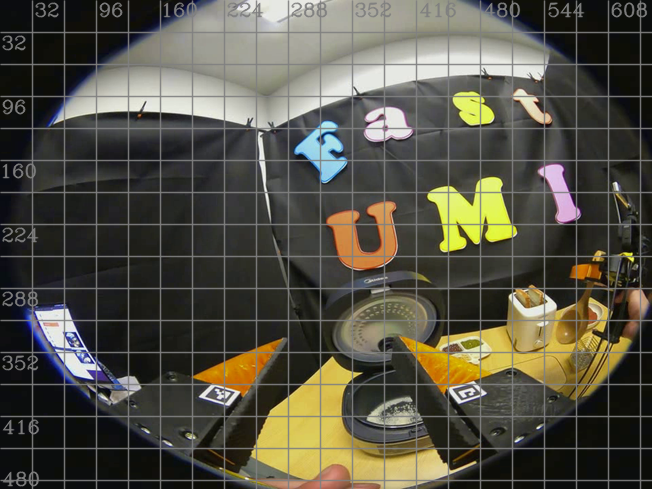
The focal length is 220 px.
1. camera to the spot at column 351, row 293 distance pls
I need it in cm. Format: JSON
{"answer_cm": 31.4}
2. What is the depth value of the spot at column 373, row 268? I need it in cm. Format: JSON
{"answer_cm": 90.4}
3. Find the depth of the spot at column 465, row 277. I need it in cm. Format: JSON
{"answer_cm": 69.5}
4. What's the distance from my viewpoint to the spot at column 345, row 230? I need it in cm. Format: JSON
{"answer_cm": 95.4}
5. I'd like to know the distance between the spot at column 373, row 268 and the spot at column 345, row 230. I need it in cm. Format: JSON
{"answer_cm": 22.6}
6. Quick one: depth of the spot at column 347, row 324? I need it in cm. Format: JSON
{"answer_cm": 34.6}
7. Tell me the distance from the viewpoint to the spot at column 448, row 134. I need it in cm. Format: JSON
{"answer_cm": 71.9}
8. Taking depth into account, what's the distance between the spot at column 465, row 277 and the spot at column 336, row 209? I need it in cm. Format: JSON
{"answer_cm": 63.8}
